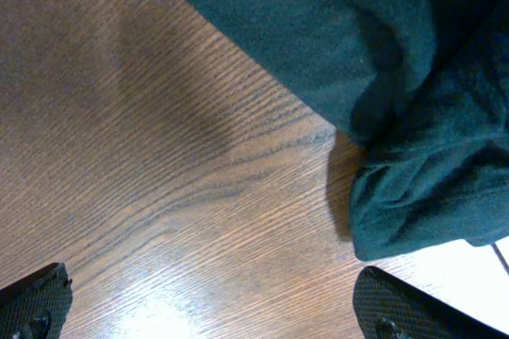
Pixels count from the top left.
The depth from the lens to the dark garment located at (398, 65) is 11.5 centimeters.
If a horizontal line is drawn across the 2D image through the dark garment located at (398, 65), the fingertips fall below it.
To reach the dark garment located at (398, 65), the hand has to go right.
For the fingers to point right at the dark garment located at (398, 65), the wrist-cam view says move up.
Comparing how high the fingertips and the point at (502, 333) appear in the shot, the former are higher.
